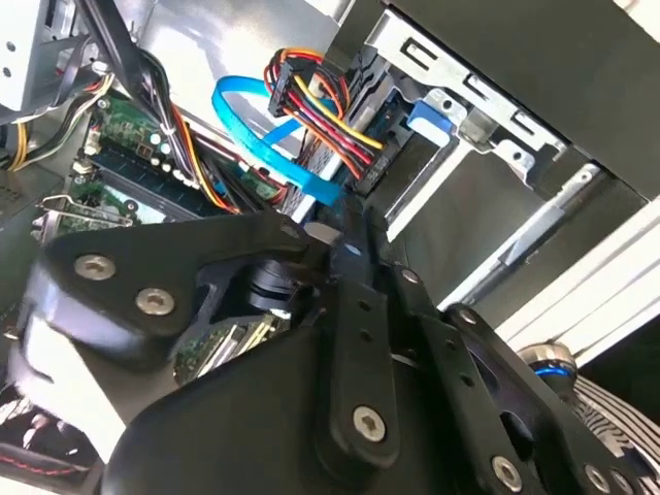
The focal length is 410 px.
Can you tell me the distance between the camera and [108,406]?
66mm

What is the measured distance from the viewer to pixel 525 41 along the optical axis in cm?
12.5

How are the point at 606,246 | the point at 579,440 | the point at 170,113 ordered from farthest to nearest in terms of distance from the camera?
the point at 606,246 > the point at 170,113 > the point at 579,440

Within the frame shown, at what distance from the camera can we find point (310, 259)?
118mm

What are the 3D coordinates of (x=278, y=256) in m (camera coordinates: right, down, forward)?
(-0.013, 0.003, 0.110)

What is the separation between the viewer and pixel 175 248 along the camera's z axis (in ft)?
0.29

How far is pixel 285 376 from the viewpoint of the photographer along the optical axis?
0.08m

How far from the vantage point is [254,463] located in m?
0.06

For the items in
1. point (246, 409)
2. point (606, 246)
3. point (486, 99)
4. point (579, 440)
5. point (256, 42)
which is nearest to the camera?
point (246, 409)

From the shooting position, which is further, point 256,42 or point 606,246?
point 606,246

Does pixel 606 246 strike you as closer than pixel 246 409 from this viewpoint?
No

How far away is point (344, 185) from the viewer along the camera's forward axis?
178 millimetres

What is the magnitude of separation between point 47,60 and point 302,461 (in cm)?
24.8

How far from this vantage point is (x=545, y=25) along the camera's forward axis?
4.81 inches

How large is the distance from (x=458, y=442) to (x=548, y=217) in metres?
0.12

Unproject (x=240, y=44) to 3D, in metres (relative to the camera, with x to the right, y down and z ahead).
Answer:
(-0.062, -0.141, 0.286)

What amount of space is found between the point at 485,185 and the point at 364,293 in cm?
17.1

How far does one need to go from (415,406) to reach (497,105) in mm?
106

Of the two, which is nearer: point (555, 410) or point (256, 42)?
point (555, 410)

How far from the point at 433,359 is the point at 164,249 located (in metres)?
0.06

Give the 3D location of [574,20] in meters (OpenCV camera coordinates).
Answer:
(0.074, -0.067, 0.121)

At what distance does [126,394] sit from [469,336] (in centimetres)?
8.6

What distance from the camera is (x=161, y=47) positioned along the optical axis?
29.0cm
